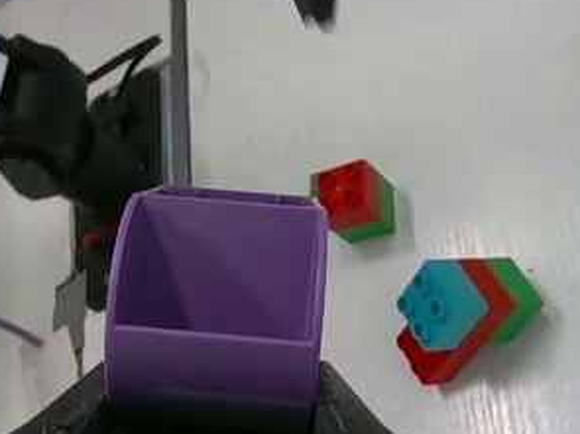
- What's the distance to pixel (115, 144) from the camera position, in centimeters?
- 56.8 cm
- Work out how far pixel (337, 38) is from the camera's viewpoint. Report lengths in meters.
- 0.551 m
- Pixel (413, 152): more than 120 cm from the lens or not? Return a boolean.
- false
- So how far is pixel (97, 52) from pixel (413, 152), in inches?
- 13.7 in
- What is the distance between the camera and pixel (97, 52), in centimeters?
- 69.9 cm
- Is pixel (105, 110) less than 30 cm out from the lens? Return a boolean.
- false
